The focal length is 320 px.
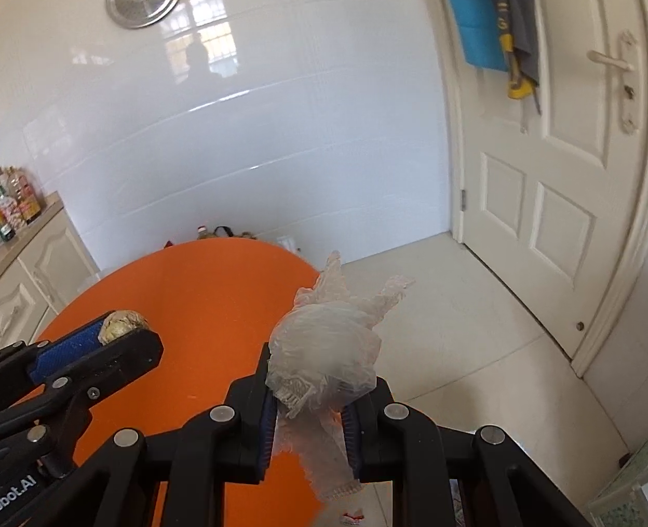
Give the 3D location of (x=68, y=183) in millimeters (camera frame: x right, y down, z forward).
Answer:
(-1010, -330, 947)

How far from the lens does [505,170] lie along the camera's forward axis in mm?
969

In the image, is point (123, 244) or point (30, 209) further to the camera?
point (123, 244)

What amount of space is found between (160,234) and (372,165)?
2.996 feet

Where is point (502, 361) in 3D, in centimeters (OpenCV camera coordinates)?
(60.7, 32.3, 92.1)

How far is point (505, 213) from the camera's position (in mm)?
1053

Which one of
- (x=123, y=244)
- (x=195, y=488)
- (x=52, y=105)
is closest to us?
(x=195, y=488)

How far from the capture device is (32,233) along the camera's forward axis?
768mm

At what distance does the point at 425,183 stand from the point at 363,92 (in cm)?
50.3

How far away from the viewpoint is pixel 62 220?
965 millimetres

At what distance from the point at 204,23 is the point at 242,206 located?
2.409 feet

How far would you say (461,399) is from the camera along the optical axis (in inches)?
33.49

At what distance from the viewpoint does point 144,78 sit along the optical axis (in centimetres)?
85.4

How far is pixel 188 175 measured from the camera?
109.8 cm

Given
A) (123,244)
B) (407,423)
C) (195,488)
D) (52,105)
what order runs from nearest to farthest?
(195,488), (407,423), (52,105), (123,244)

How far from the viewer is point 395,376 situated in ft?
3.143

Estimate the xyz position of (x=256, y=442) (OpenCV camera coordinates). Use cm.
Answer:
(-1.7, 4.5, 7.1)

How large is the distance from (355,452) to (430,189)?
146.7 centimetres

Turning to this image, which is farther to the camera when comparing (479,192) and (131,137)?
(479,192)

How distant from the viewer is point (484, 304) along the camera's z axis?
1.143 meters

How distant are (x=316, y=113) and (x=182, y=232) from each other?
0.707 m

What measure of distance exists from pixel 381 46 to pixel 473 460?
1.289 meters

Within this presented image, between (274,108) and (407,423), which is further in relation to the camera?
(274,108)
